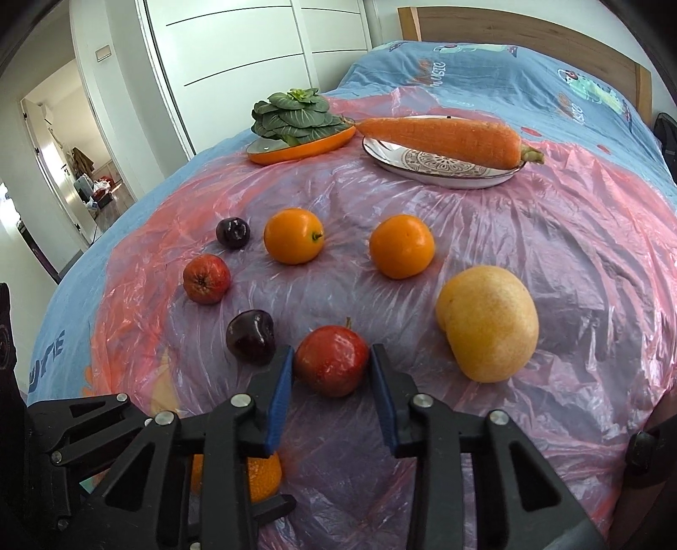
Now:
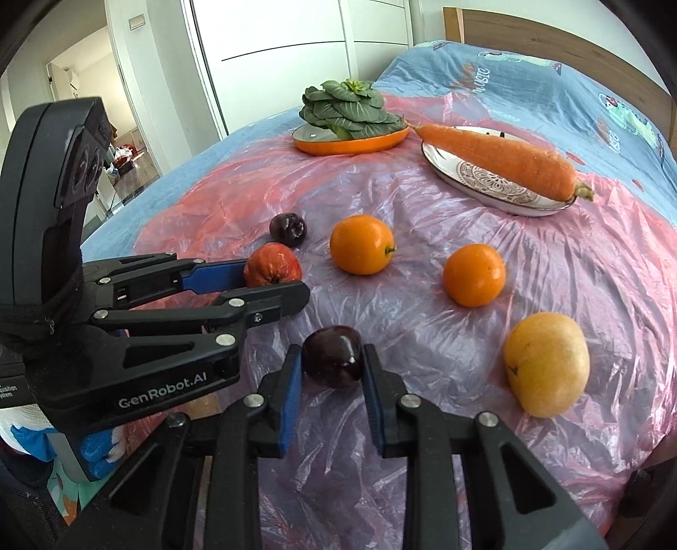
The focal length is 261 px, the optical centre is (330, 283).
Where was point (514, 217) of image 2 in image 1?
[456, 190]
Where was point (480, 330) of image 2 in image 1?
[412, 299]
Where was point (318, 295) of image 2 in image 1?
[254, 288]
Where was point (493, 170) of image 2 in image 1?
[436, 151]
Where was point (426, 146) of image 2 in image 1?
[368, 140]
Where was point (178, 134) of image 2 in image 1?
[151, 162]
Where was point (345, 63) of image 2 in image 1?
[305, 75]
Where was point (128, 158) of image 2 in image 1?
[106, 190]
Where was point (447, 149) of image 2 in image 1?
[387, 140]
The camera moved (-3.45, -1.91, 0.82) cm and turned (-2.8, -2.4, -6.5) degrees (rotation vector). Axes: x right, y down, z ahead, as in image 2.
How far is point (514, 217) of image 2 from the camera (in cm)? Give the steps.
Same point in image 1: (456, 190)
Lens distortion: too large to triangulate
Depth by eye ≈ 17.8 cm
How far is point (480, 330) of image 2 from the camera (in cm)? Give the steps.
Same point in image 1: (412, 299)
Lens distortion: too large to triangulate
Depth by eye ≈ 12.8 cm
